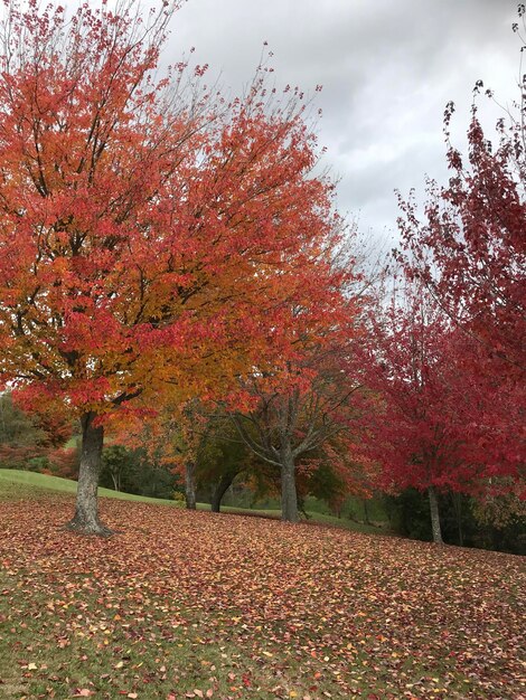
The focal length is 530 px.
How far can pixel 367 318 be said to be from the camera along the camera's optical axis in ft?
64.3

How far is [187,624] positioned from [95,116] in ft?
32.2

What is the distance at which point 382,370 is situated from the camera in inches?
638

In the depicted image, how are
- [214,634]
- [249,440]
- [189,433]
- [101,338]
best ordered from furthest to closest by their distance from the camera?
[189,433], [249,440], [101,338], [214,634]

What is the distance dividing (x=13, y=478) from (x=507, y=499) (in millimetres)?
26062

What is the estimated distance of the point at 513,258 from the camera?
668cm

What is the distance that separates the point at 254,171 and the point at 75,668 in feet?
31.8

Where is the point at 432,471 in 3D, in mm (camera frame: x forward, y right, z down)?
(15977, 5143, 3683)

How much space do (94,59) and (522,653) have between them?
13.1 m

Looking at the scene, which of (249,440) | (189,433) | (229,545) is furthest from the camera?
(189,433)

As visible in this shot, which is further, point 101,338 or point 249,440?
point 249,440

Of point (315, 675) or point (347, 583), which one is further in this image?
point (347, 583)

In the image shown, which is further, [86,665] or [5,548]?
[5,548]

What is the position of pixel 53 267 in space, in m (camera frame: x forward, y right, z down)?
(9.84, -3.92, -1.54)

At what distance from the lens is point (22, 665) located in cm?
556

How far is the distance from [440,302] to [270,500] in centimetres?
5448

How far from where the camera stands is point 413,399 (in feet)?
51.3

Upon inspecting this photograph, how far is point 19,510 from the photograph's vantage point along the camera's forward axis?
1644 centimetres

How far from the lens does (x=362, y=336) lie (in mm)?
18594

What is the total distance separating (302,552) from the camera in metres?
12.5

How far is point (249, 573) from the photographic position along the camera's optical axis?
10.3 metres

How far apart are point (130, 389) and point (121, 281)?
7.96 feet

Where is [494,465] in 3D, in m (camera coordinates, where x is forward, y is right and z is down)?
(13.88, 6.09, 3.05)
